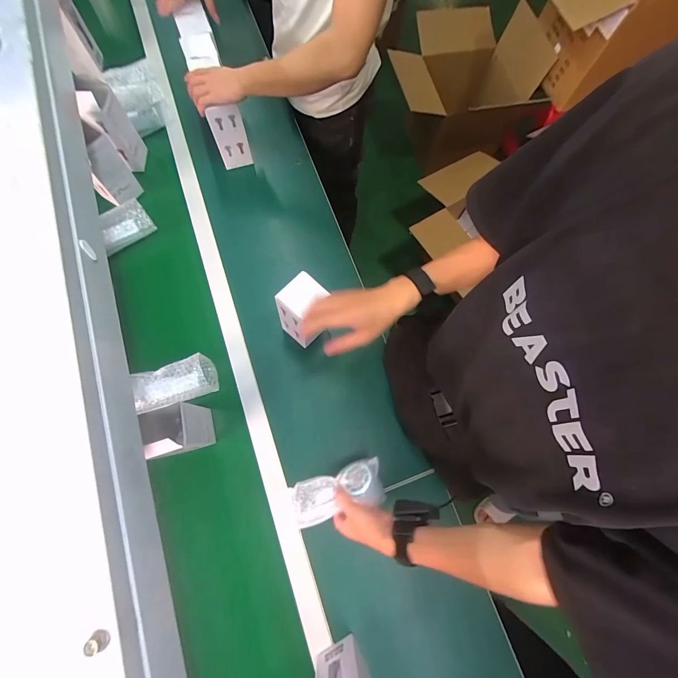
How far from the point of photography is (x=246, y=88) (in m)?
0.615

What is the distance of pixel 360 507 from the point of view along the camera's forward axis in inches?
20.55

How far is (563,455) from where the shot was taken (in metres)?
0.266

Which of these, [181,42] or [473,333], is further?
[181,42]

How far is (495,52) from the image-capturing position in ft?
5.180

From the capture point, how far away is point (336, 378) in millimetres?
777

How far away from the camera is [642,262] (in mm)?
196

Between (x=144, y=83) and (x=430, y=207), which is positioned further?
(x=430, y=207)

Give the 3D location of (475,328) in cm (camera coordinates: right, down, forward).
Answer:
(15.4, -1.2, 35.7)

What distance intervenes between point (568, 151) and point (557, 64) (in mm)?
1630

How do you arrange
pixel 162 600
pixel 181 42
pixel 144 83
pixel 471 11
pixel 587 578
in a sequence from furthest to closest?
pixel 471 11
pixel 144 83
pixel 181 42
pixel 587 578
pixel 162 600

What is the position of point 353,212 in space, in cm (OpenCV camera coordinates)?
(6.4, -55.0, 137.0)

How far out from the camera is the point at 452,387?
16.33 inches

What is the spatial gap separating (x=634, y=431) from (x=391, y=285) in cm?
31.7

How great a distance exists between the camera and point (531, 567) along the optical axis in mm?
333

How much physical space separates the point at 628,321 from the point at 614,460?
0.096 m

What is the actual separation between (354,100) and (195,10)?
1.230 feet

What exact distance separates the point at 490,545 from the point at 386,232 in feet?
5.549

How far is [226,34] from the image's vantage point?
35.33 inches

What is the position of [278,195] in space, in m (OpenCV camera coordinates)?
(-0.172, -0.407, 0.896)

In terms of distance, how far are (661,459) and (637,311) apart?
0.297 ft

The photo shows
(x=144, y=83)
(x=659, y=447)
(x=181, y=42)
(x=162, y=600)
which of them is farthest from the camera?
(x=144, y=83)

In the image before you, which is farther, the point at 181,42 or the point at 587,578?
the point at 181,42
